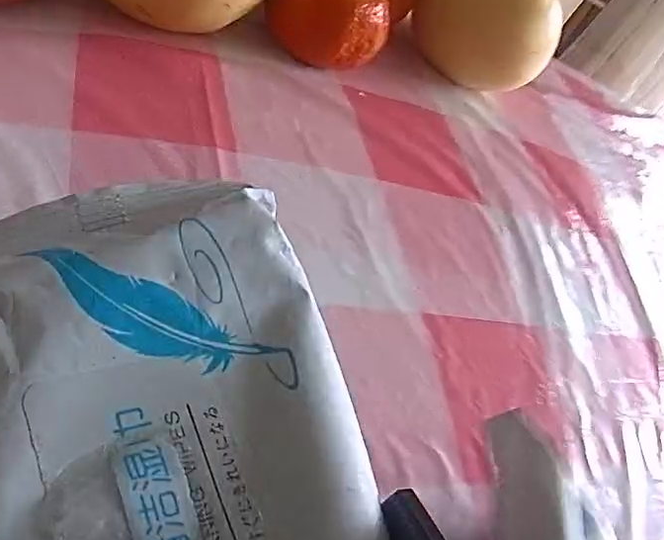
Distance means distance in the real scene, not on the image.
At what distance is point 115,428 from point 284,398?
3.1cm

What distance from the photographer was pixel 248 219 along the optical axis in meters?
0.125

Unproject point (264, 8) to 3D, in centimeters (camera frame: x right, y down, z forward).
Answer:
(-2.7, -12.7, 27.5)

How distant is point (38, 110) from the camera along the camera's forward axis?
179 millimetres

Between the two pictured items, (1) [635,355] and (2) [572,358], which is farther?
(1) [635,355]

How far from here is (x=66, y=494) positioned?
0.088 meters

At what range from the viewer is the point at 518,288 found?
0.242m

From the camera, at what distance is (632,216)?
35.0cm

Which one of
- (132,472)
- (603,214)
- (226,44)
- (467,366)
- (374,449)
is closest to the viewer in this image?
(132,472)

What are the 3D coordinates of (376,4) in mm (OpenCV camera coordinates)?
(25, -117, 253)

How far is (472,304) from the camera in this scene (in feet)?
0.724

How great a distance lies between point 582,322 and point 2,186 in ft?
0.760

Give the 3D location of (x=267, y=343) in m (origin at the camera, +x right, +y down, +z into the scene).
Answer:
(-0.012, 0.014, 0.113)

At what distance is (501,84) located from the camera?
1.047 feet

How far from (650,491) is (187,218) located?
217mm

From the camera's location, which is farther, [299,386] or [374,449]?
[374,449]

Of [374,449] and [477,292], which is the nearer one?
[374,449]

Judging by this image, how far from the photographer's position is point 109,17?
0.225m

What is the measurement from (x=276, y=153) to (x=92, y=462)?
0.146 m

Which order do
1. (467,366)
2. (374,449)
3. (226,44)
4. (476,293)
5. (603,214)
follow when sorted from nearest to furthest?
(374,449) → (467,366) → (476,293) → (226,44) → (603,214)

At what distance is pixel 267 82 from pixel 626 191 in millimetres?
255

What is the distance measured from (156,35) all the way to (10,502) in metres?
0.200

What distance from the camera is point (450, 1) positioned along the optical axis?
0.949 feet
